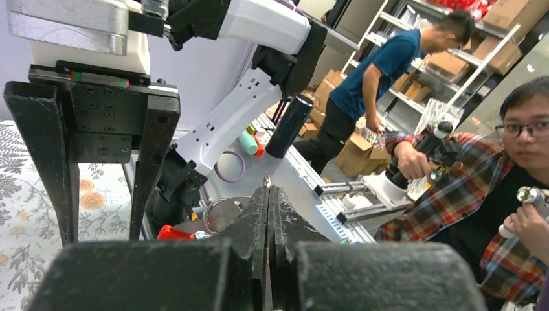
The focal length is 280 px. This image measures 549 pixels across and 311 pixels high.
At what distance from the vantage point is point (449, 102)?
11.377 feet

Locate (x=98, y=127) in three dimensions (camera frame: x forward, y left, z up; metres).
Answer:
(0.189, 0.122, 0.021)

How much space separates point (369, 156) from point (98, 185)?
9.159ft

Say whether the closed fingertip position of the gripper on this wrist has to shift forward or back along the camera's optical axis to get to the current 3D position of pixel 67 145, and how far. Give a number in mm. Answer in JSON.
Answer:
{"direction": "forward", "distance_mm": 25}

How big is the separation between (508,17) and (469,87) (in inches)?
31.02

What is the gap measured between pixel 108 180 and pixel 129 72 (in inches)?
17.57

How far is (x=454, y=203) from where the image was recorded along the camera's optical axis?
87.3 centimetres

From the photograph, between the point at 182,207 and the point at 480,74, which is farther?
the point at 480,74

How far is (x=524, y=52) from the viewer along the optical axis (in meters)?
3.214

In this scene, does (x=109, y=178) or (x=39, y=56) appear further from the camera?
(x=109, y=178)

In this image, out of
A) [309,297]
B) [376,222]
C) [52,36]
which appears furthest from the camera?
[376,222]

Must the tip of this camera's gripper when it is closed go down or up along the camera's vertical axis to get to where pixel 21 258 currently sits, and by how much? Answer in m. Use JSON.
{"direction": "down", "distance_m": 0.116}

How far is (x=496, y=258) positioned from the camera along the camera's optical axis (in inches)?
30.10

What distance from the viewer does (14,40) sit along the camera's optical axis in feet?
1.613

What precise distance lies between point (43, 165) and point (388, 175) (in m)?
0.977

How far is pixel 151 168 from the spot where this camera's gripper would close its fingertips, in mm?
100

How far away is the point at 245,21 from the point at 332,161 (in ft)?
9.740

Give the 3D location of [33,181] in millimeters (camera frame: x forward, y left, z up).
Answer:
(466, 410, -38)

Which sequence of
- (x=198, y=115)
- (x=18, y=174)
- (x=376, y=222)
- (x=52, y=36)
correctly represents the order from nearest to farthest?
(x=52, y=36) < (x=18, y=174) < (x=198, y=115) < (x=376, y=222)

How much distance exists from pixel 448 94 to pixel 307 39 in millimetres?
3897

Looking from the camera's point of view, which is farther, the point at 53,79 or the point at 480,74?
the point at 480,74

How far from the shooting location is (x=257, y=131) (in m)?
0.941

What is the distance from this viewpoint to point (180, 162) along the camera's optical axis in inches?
17.48

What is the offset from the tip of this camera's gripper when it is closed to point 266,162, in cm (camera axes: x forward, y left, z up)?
(71.1, 2.7, 0.7)

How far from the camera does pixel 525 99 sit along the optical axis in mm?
700

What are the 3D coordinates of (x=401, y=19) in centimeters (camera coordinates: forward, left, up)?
(375.1, -170.3, 189.4)

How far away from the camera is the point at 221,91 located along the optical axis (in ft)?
2.613
